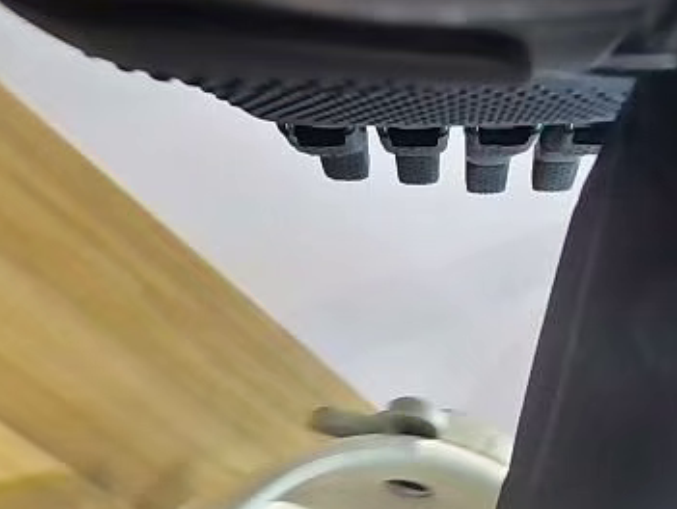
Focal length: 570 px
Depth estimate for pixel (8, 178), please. 17.6 cm
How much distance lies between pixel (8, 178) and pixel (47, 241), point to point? 1.9 cm
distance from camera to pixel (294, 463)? 12.3 cm
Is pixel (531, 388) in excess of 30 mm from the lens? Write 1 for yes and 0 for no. 1
